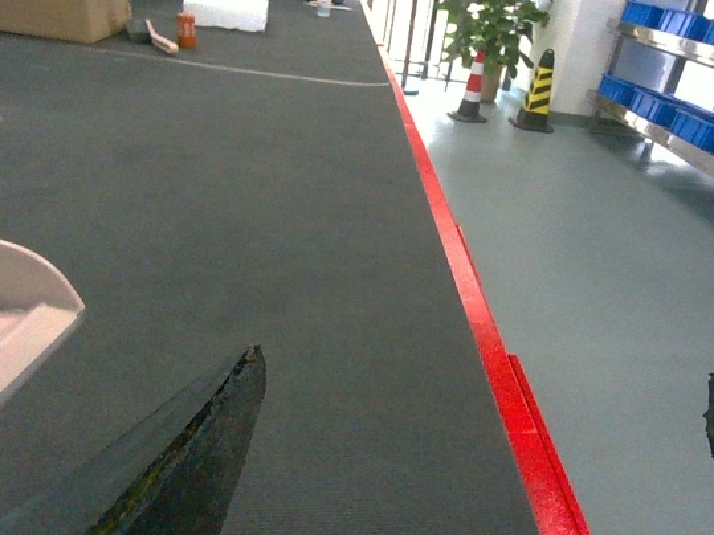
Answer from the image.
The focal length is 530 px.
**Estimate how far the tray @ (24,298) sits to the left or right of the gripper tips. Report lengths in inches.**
That's 7.8in to the left.

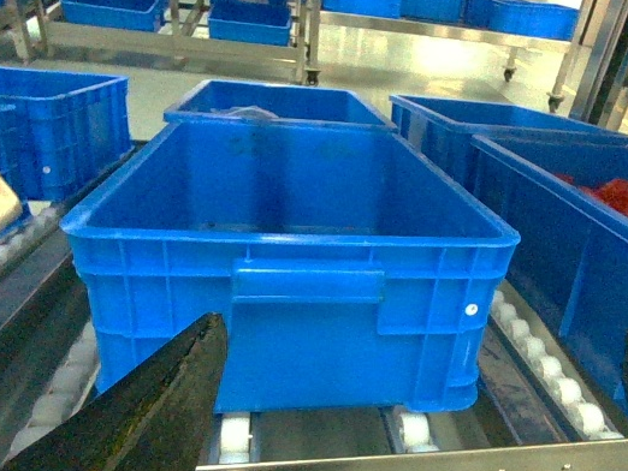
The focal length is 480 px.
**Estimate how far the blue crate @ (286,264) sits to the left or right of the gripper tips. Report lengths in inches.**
That's 2.5in to the left.

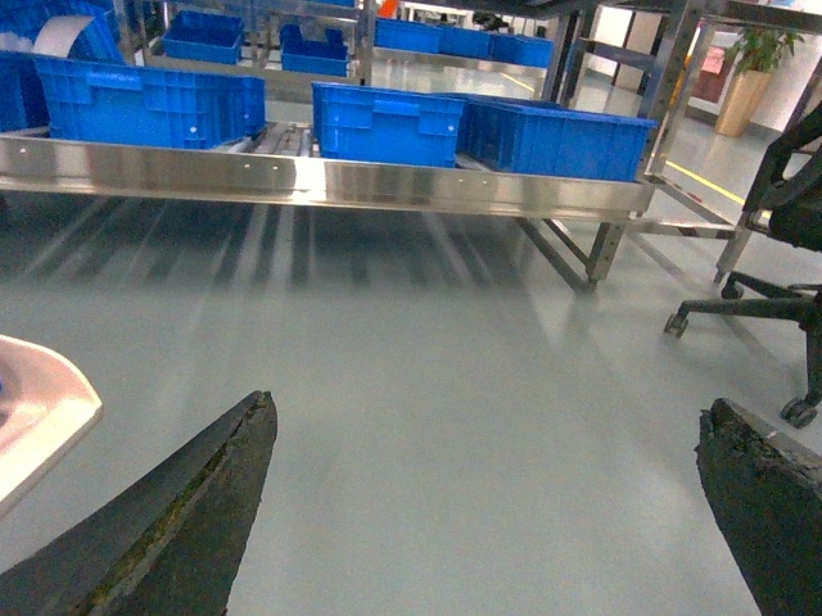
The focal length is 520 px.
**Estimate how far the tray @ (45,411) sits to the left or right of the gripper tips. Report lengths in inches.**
That's 7.1in to the left.

